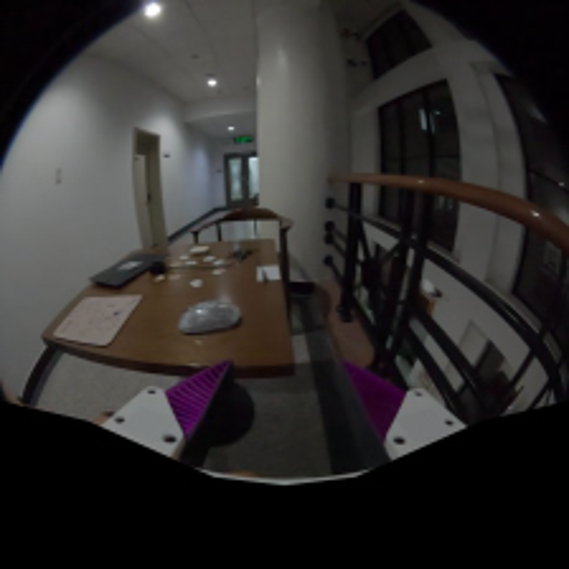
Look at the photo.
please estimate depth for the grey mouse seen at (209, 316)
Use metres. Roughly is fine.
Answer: 0.41 meters
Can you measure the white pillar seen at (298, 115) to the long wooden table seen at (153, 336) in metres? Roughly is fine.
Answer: 1.76 meters
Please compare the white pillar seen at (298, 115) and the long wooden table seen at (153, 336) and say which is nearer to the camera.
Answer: the long wooden table
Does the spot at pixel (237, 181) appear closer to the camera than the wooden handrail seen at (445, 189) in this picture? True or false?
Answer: false
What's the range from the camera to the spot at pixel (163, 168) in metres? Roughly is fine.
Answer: 3.24 meters
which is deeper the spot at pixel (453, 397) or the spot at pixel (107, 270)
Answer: the spot at pixel (107, 270)
